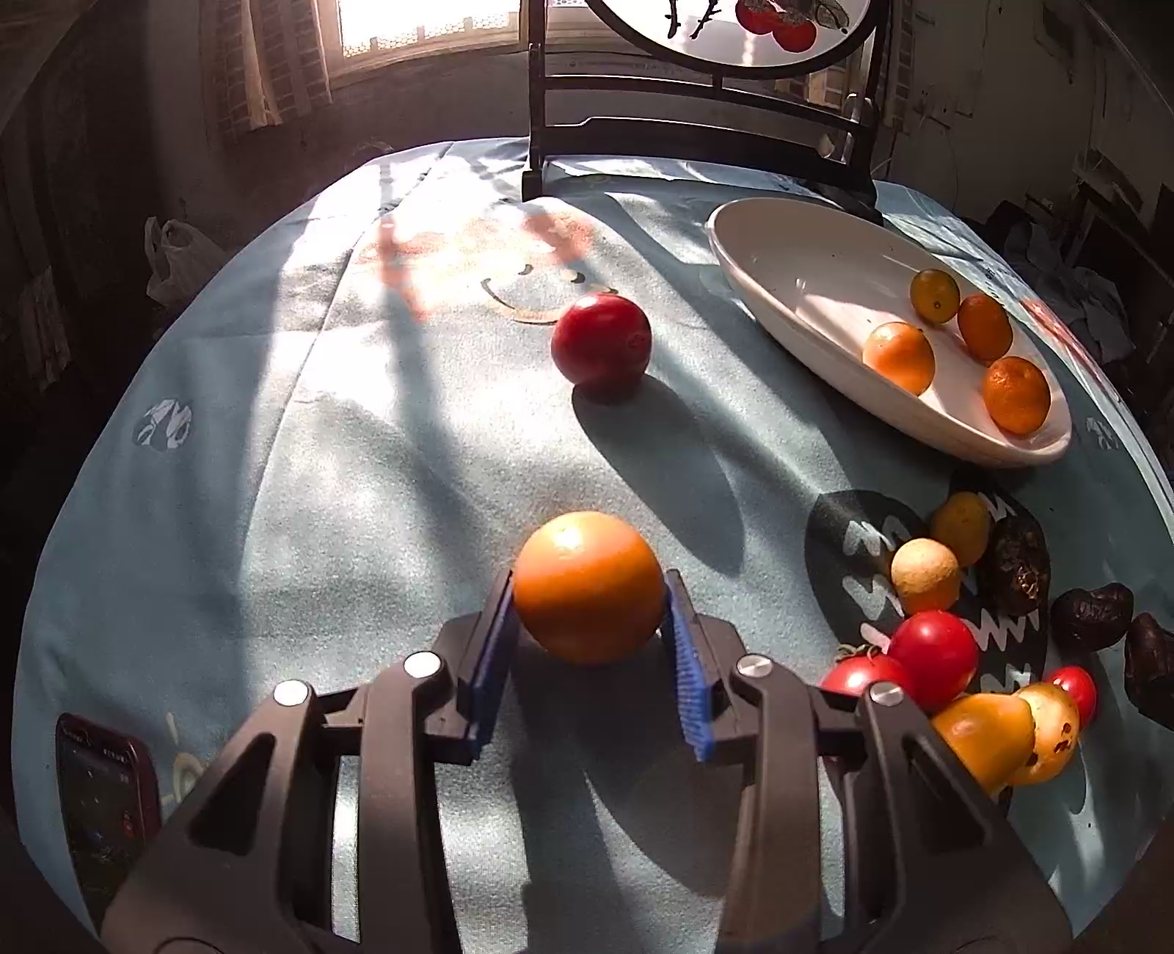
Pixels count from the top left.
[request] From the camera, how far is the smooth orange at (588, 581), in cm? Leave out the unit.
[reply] 9.8
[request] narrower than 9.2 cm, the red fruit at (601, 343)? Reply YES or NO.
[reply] YES
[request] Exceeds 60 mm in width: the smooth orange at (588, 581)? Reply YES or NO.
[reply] NO
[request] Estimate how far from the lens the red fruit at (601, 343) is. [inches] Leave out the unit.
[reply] 6.4
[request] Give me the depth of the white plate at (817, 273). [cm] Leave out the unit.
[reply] 25.2
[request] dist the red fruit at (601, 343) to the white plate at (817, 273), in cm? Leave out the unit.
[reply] 19.1
